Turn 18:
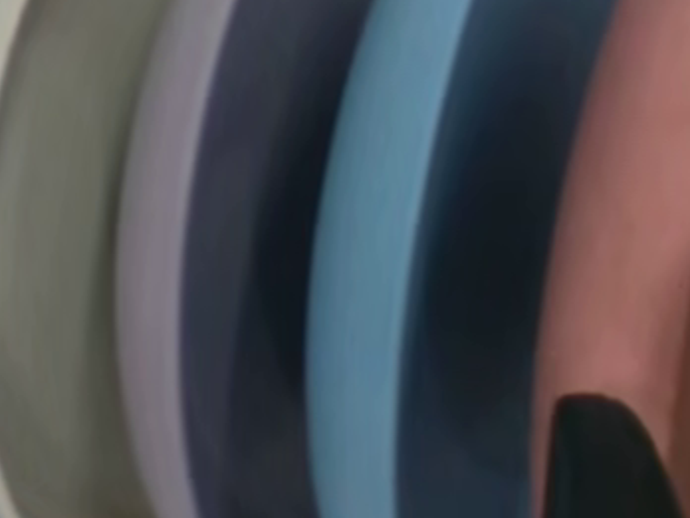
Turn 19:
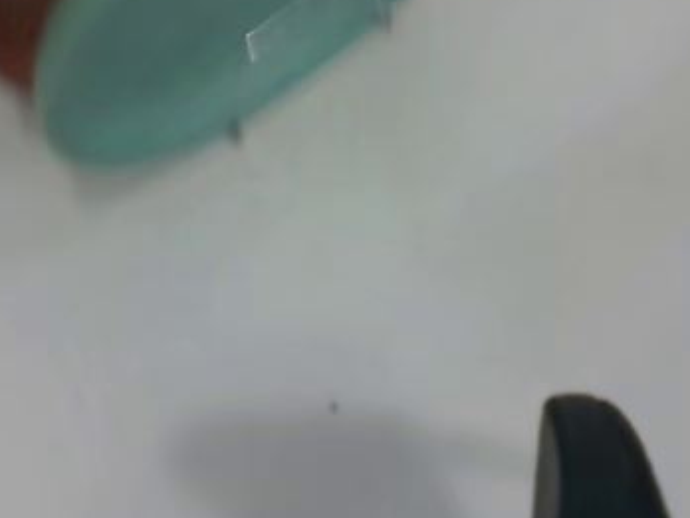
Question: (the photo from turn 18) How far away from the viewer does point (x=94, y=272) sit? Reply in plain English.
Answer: Depth: 9.5 inches.

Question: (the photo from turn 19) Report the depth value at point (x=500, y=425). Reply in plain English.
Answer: Around 20.3 inches.

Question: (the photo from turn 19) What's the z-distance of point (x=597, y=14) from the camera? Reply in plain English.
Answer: Maybe 20.8 inches.

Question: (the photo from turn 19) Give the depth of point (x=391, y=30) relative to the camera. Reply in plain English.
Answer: Somewhere near 20.7 inches.

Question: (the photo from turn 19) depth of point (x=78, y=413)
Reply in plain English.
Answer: Depth: 20.2 inches.

